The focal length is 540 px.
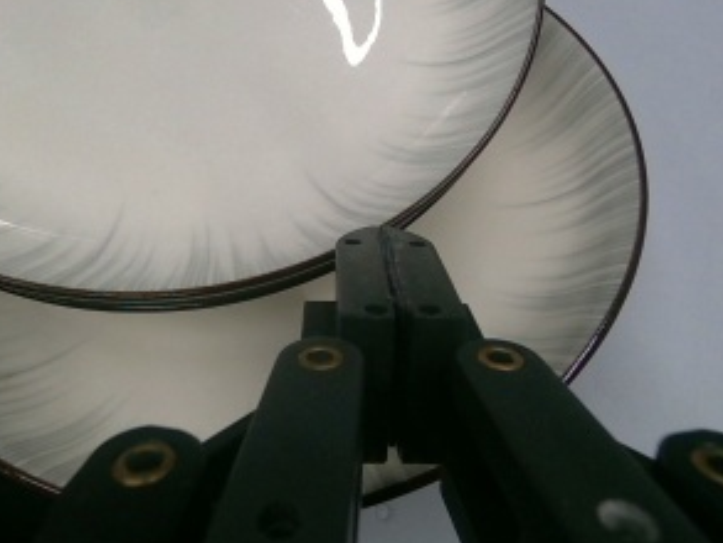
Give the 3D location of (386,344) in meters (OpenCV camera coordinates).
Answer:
(0.003, 0.011, 0.079)

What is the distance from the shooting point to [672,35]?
0.198 m

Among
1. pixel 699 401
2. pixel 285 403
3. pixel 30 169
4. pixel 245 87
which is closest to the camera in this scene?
pixel 285 403

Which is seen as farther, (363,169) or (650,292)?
(363,169)

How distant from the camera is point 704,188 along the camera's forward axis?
6.35 inches

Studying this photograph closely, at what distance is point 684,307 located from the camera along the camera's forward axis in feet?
0.465

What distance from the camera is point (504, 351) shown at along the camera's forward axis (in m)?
0.073

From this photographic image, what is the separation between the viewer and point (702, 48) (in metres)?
0.194

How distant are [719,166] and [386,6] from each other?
0.117 meters

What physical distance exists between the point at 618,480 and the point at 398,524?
6.3 centimetres

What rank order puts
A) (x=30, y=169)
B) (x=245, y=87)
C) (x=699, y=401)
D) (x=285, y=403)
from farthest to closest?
(x=245, y=87) > (x=30, y=169) > (x=699, y=401) > (x=285, y=403)

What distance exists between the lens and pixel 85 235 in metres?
0.152

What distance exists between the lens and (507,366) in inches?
2.77

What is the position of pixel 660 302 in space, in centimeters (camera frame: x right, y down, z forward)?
(7.7, 0.8, 14.2)

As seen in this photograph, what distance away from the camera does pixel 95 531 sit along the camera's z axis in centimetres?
4.8

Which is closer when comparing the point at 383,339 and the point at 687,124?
the point at 383,339

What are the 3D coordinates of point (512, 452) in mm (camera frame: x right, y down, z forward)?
(16, 19, 57)

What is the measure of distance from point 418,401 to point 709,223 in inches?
4.84

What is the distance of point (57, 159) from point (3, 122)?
0.020 m

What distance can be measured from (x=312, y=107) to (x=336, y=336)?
11.6 centimetres

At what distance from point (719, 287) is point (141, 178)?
0.550 feet

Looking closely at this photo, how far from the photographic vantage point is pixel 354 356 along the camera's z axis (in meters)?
0.072

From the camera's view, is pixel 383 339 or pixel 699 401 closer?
pixel 383 339
